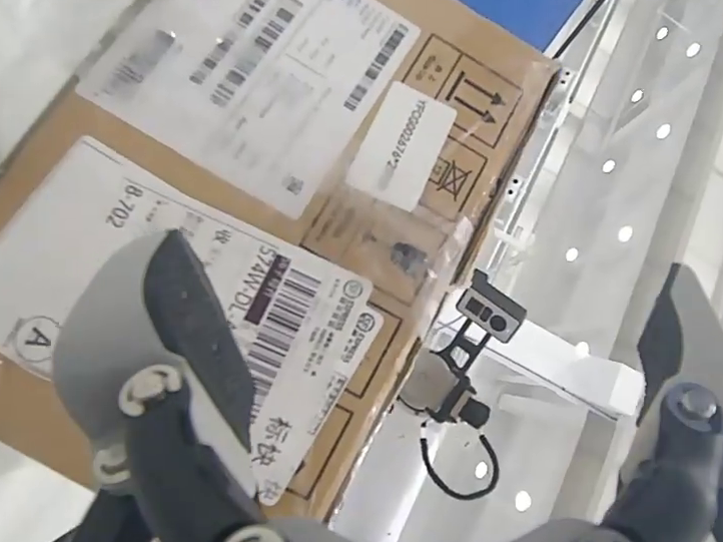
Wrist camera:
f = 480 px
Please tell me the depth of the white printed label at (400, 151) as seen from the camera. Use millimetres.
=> 197mm.
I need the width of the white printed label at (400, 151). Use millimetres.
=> 30mm.
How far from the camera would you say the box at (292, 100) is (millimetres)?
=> 185mm.
